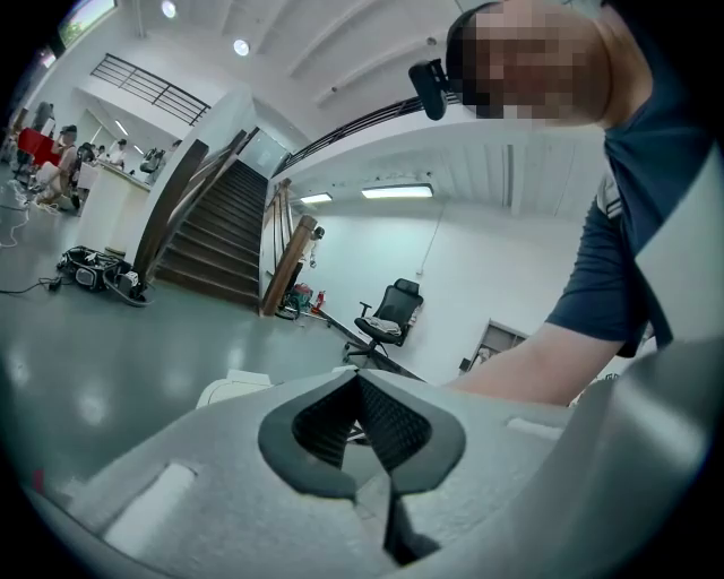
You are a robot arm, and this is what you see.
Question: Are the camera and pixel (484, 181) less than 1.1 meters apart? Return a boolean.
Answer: False

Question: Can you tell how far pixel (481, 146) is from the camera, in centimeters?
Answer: 127.7 centimeters.

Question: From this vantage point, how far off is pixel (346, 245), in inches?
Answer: 130.7 inches.

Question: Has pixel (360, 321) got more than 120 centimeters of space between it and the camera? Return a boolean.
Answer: True

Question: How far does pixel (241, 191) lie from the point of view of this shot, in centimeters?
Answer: 299.3 centimeters.

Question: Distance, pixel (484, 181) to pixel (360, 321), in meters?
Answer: 2.347 meters.

